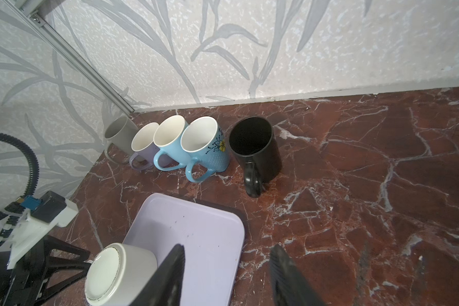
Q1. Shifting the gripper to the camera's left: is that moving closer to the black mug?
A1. no

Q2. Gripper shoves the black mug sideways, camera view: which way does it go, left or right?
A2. right

